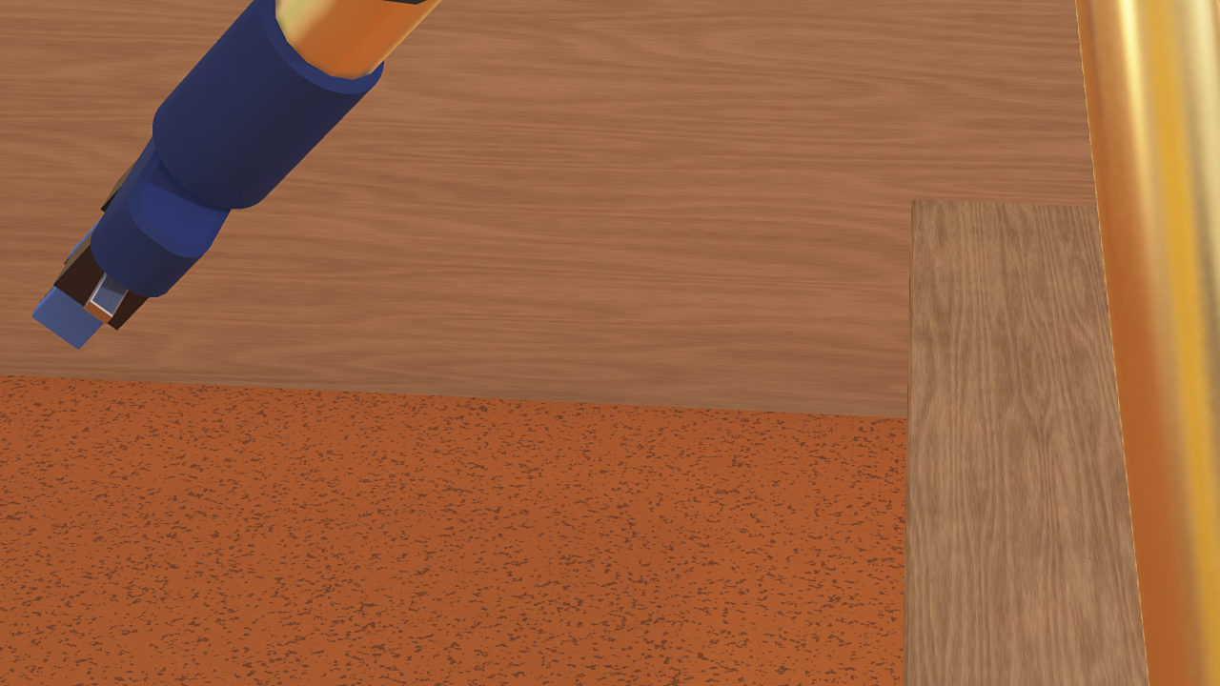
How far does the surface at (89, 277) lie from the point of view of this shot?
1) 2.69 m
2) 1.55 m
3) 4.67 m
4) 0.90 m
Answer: 4
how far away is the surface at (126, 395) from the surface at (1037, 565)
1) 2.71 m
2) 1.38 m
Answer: 1
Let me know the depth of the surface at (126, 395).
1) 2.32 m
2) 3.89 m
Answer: 2
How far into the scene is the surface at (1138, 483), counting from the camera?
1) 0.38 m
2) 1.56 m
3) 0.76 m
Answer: 3
